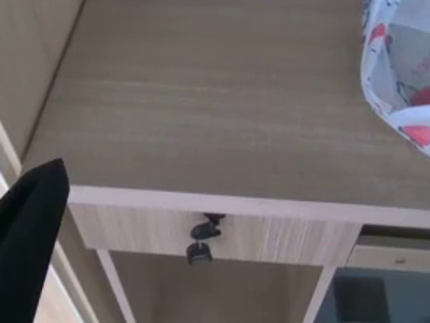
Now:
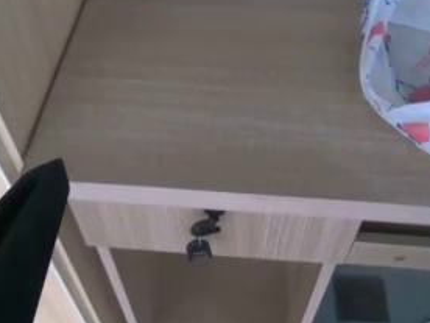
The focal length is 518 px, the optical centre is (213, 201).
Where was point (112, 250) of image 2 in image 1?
[112, 253]
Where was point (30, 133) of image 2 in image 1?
[29, 136]
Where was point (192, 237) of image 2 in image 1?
[192, 241]
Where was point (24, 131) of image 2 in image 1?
[22, 134]
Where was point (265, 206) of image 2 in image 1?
[266, 210]
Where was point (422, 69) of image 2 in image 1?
[424, 71]
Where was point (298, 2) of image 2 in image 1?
[298, 3]
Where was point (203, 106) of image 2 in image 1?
[203, 109]
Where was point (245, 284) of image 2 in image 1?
[245, 286]
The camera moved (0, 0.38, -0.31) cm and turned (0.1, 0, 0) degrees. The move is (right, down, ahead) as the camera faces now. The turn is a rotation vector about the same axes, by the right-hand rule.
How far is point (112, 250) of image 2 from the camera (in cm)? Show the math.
Same point in image 1: (112, 253)
Lens distortion: small
With the camera's turn undone = (112, 253) rotated by (-0.1, 0, 0) degrees = (112, 254)
Disparity in y = 254 - 250 = 4 px, too small to triangulate
Depth ≈ 64.8 cm
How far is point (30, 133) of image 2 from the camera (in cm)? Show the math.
Same point in image 1: (29, 136)
Lens distortion: small
With the camera's turn undone = (29, 136) rotated by (-0.1, 0, 0) degrees = (29, 137)
Disparity in y = 137 - 133 = 4 px, too small to triangulate
Depth ≈ 48.7 cm
